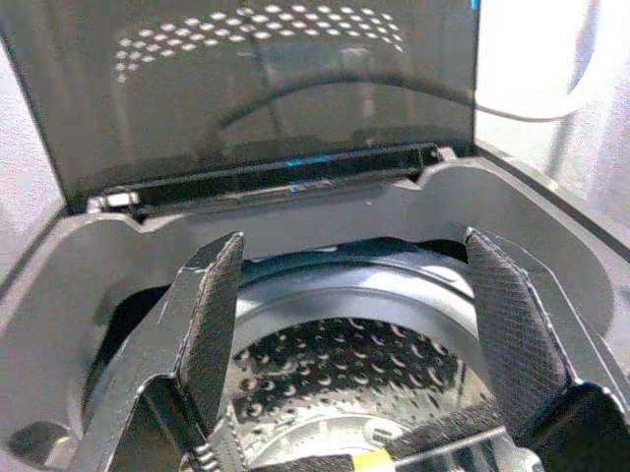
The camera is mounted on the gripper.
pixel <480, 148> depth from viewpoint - 17 in
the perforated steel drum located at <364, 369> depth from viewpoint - 24 in
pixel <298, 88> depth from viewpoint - 16 in
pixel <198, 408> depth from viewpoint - 3 in
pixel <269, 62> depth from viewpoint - 15 in
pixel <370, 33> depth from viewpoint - 15 in
